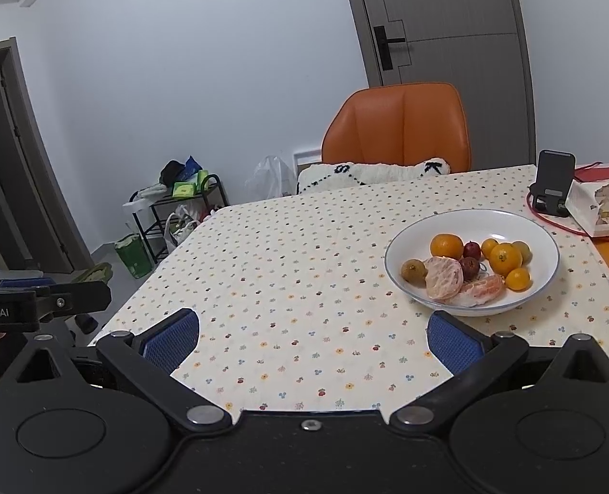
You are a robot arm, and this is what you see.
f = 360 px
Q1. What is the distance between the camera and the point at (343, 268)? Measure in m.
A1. Approximately 0.49 m

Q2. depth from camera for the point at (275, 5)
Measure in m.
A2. Approximately 1.58 m

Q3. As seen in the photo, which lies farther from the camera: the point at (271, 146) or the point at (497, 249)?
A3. The point at (271, 146)

